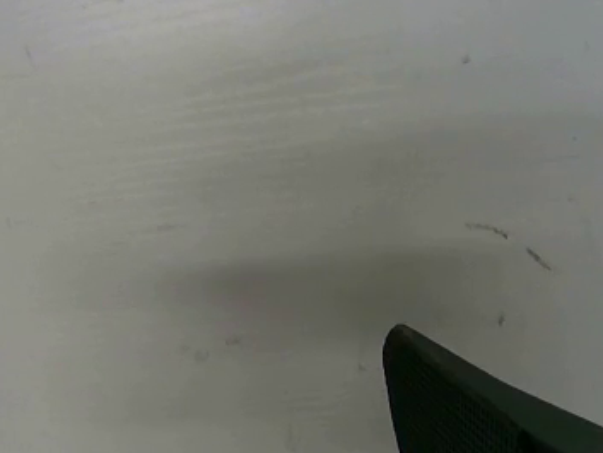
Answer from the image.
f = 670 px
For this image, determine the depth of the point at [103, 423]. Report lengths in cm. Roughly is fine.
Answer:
Estimated at 27 cm.
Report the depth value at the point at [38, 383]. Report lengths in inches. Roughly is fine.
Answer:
I'd estimate 10 in.
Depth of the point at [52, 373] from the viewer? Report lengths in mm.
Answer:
Close to 264 mm.
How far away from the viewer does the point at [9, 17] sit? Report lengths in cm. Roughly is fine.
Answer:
Close to 22 cm.
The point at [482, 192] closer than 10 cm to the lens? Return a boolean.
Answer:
false
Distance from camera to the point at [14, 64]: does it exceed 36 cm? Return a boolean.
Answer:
false
